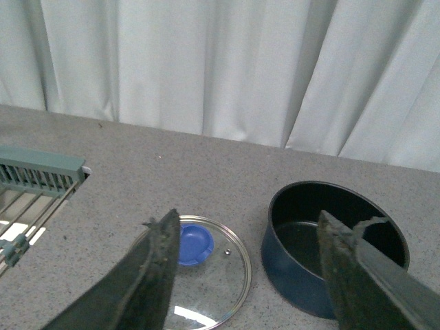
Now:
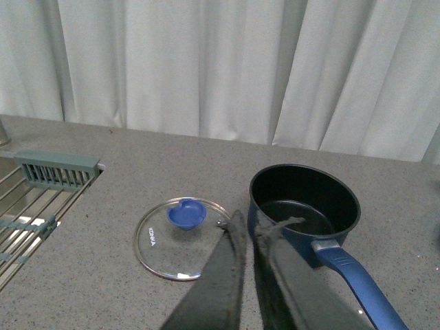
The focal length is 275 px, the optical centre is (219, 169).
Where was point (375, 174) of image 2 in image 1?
[404, 188]
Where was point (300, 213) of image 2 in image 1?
hidden
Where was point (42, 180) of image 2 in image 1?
[18, 182]
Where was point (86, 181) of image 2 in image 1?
[69, 185]
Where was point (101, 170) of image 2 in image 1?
[87, 174]
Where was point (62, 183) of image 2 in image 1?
[41, 186]
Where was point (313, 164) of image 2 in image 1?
[333, 174]
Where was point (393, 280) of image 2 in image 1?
out of view
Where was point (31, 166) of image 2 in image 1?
[3, 165]
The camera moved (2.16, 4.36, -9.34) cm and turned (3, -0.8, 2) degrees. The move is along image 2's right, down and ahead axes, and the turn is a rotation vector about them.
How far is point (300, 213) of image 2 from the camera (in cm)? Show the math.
In image 1: hidden, so can't triangulate
Depth ≈ 51.1 cm
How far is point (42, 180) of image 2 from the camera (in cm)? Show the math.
In image 1: (18, 182)
Lens distortion: small
Without the rotation = (18, 182) rotated by (-3, 0.8, -2) degrees = (24, 203)
Disparity in y = 203 − 180 = 23 px
Pixels from centre = 203 − 169 = 34 px
Depth = (focal length × move down − pixels from centre × move ahead) / disparity = (275 × 4.36 − 34 × (-9.34)) / 23 = (1199 − (-317.56)) / 23 = 1516.56 / 23 = 65.9 cm
